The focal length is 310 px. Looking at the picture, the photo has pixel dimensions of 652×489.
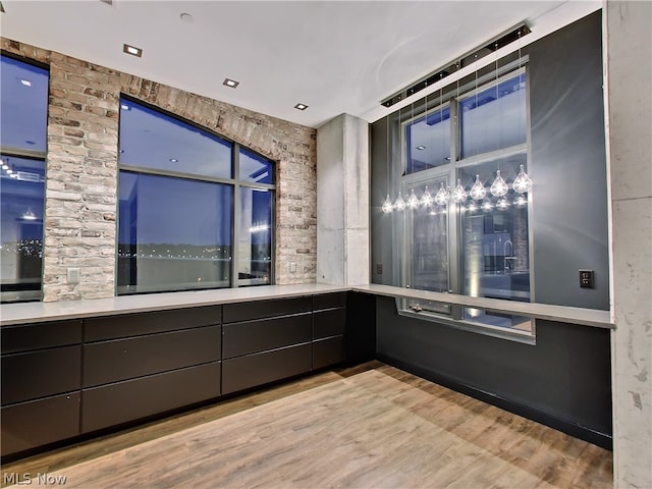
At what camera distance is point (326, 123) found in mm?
4332

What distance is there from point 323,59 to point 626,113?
7.34 feet

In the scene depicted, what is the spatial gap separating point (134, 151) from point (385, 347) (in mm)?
3703

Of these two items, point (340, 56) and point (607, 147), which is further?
point (340, 56)

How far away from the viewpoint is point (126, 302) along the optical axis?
2746 mm

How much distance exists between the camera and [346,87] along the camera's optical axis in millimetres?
3344

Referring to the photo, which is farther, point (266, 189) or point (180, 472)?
point (266, 189)

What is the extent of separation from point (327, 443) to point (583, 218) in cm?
258

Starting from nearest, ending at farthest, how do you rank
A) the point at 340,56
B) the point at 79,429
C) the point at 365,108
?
the point at 79,429 < the point at 340,56 < the point at 365,108

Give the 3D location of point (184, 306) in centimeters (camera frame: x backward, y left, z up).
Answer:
(-271, 122, -53)

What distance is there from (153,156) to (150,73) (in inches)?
32.3

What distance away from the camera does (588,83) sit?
2.38 m

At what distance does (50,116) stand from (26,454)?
8.86 feet

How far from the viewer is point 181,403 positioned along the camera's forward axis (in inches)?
106

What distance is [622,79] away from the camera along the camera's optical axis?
1814 millimetres

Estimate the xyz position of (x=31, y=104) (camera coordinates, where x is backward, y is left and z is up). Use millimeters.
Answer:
(-2820, 2660, 1263)

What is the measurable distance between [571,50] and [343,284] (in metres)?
3.08

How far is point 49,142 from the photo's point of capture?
9.13 ft

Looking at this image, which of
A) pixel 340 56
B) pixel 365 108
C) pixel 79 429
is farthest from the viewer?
pixel 365 108

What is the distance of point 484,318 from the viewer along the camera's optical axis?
306cm

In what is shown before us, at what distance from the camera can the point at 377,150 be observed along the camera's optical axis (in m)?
4.29

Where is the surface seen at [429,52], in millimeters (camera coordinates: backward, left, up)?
(-2764, -914, 1697)

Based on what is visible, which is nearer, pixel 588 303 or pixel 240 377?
pixel 588 303
